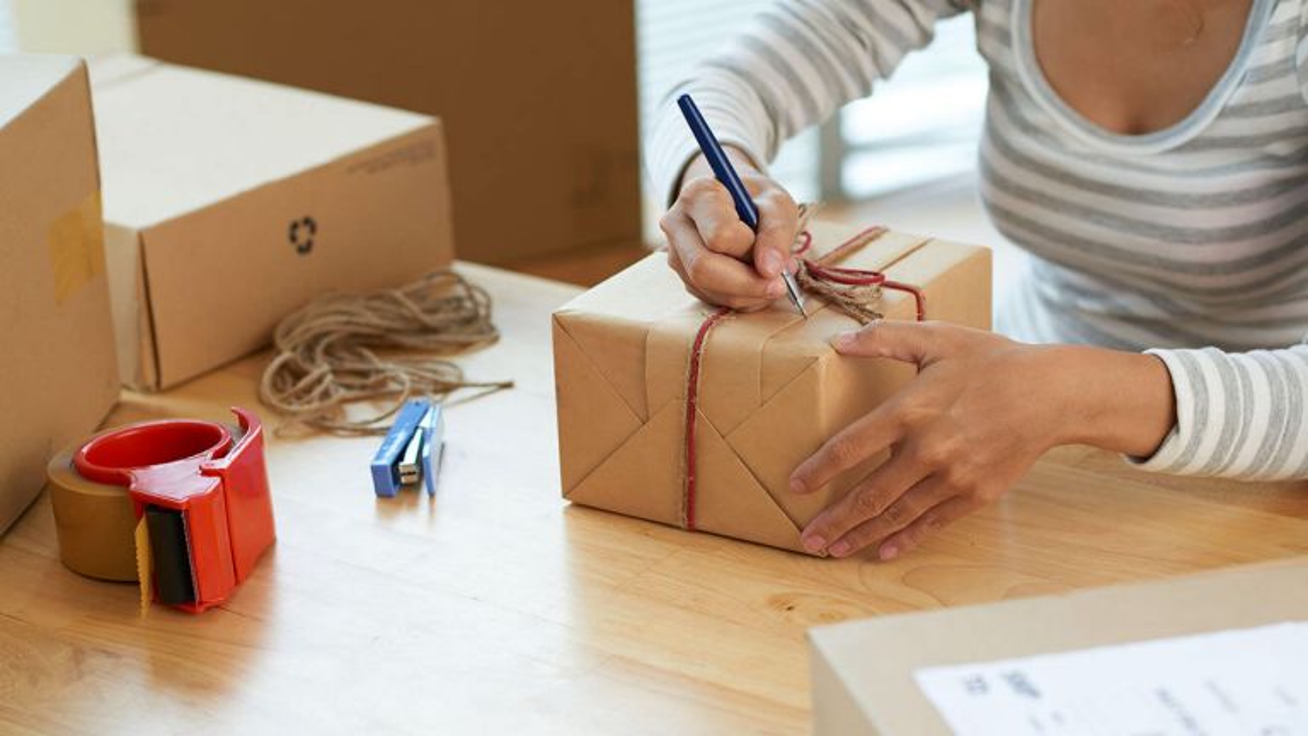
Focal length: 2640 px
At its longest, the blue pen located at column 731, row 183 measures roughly 0.13 m.
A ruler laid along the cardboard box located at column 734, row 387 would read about 0.22 m.
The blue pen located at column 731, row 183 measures 0.01 m across.
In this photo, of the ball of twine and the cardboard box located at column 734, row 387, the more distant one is the ball of twine.
